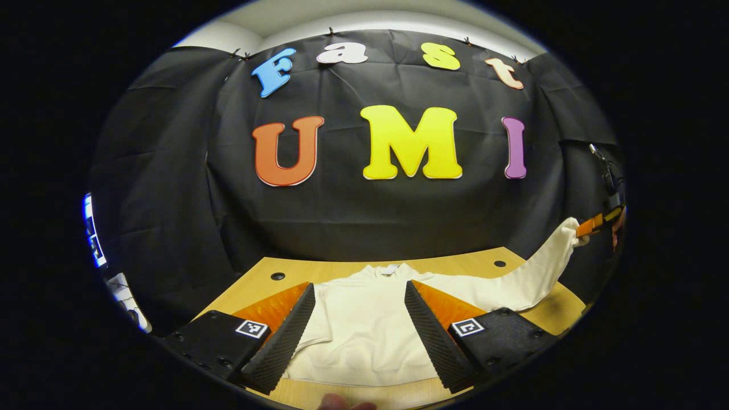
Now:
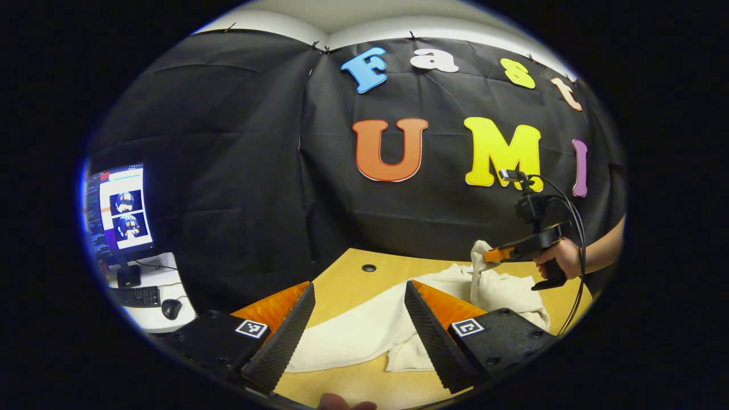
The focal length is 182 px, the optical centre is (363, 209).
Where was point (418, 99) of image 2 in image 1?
[317, 96]
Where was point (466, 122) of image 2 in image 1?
[363, 112]
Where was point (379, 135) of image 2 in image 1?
[276, 138]
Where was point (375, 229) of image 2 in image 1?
[281, 236]
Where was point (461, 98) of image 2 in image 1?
[362, 88]
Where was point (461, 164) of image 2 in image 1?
[359, 158]
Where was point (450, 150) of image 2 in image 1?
[348, 144]
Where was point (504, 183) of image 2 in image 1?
[411, 173]
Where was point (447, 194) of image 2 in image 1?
[348, 192]
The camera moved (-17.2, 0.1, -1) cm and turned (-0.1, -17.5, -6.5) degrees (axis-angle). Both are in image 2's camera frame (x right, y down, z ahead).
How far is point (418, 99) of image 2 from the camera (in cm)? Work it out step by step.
Same point in image 1: (317, 96)
Lens distortion: too large to triangulate
Depth ≈ 59.5 cm
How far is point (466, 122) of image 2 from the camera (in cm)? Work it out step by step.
Same point in image 1: (363, 112)
Lens distortion: too large to triangulate
Depth ≈ 53.1 cm
